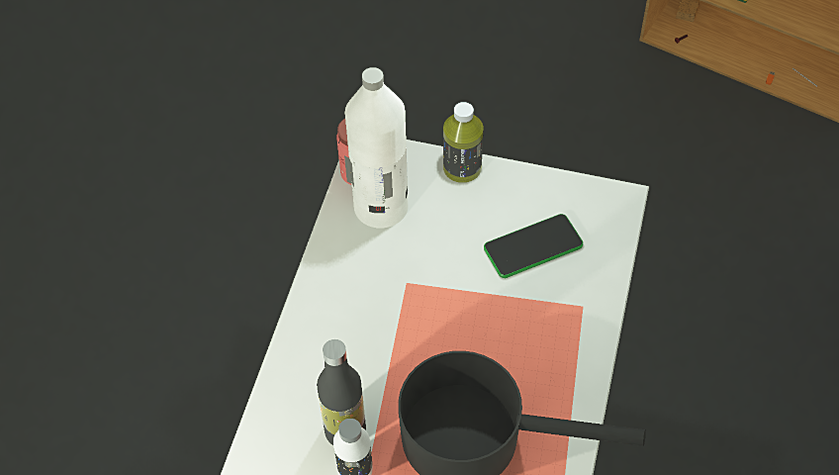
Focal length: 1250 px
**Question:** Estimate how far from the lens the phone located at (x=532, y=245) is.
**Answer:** about 1.97 m

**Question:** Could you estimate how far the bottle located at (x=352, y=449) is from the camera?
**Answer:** about 1.67 m

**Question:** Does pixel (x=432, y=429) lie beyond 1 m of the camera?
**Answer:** yes

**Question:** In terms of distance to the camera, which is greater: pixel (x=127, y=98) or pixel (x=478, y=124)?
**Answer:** pixel (x=127, y=98)

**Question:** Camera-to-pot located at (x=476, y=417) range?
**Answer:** about 1.80 m

